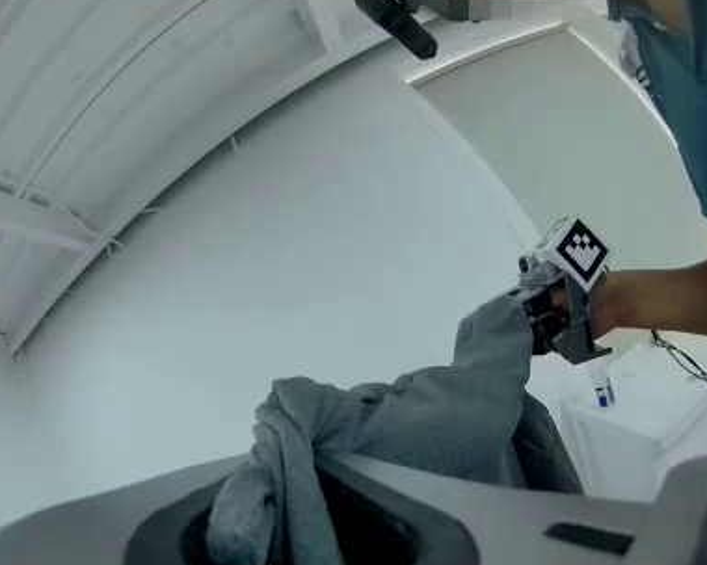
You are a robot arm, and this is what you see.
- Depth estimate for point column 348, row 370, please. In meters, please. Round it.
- 1.17 meters.
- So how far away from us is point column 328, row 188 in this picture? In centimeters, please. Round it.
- 135 centimeters.
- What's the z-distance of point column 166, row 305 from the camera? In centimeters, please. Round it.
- 138 centimeters.
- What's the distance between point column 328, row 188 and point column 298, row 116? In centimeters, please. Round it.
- 53 centimeters.
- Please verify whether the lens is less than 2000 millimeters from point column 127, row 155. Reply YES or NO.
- YES.
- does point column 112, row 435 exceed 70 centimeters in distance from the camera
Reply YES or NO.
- YES.
